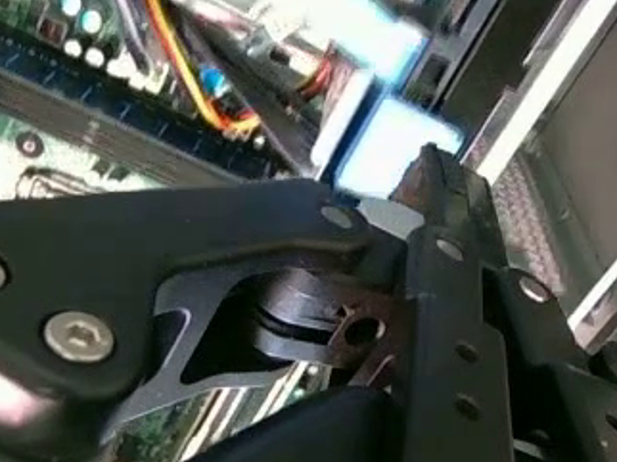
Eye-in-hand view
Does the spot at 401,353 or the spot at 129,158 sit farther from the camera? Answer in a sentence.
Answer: In terms of distance to the camera, between the spot at 401,353 and the spot at 129,158 the larger belongs to the spot at 129,158.
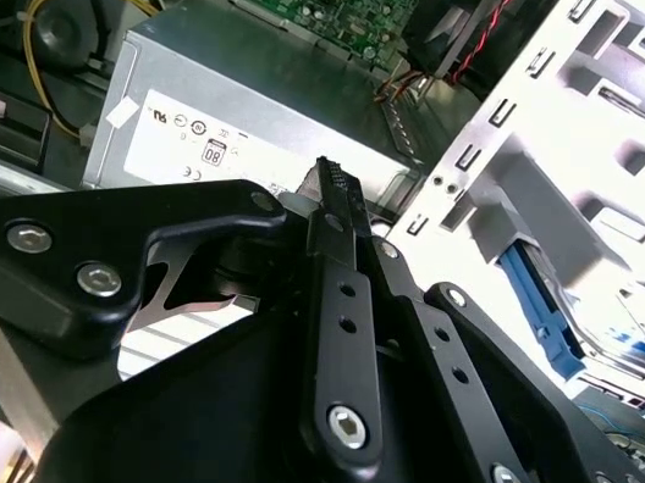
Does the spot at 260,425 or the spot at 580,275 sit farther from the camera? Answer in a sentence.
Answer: In terms of distance to the camera, between the spot at 260,425 and the spot at 580,275 the larger belongs to the spot at 580,275.
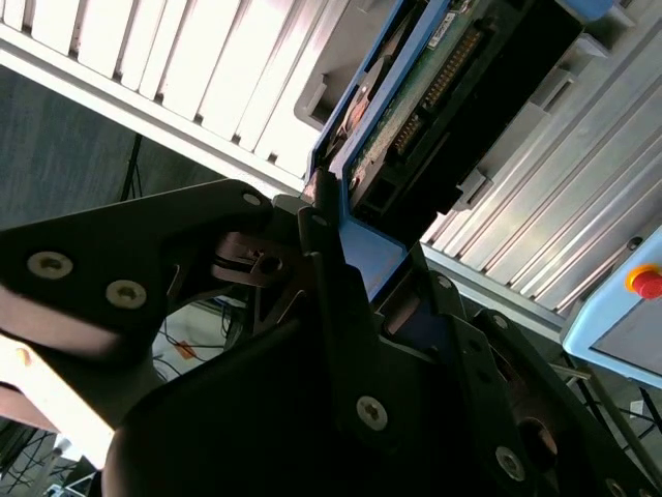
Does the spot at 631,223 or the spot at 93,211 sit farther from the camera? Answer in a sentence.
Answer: In terms of distance to the camera, between the spot at 631,223 and the spot at 93,211 the larger belongs to the spot at 631,223.
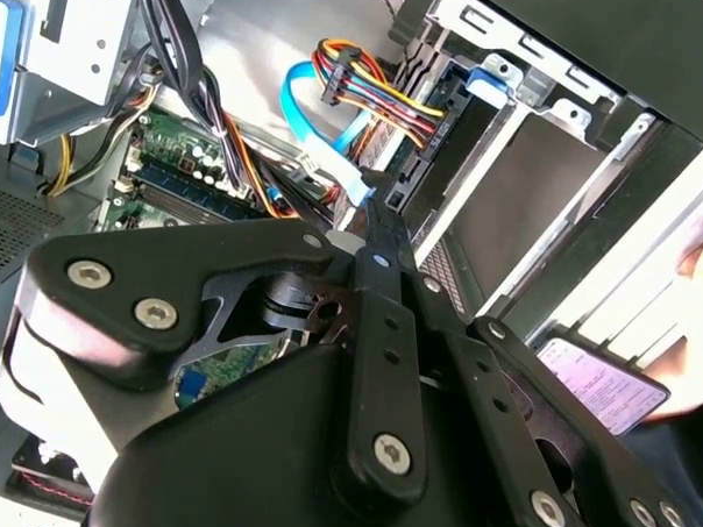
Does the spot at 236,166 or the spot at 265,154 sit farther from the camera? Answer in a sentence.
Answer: In terms of distance to the camera, between the spot at 236,166 and the spot at 265,154 the larger belongs to the spot at 265,154.
